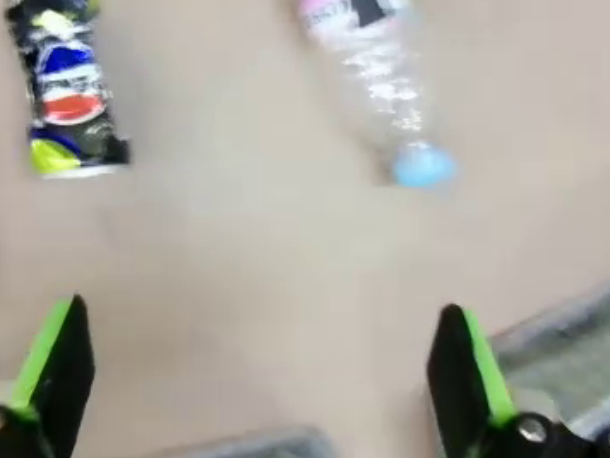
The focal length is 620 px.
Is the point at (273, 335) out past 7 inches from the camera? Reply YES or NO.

YES

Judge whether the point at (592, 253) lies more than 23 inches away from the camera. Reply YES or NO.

NO

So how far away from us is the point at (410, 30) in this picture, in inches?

14.8 inches

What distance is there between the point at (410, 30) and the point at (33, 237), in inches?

10.3 inches

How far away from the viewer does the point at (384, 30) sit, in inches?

12.6 inches

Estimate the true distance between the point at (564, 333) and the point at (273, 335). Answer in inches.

7.7 inches

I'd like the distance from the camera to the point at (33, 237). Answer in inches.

12.8 inches

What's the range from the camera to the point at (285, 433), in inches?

14.3 inches

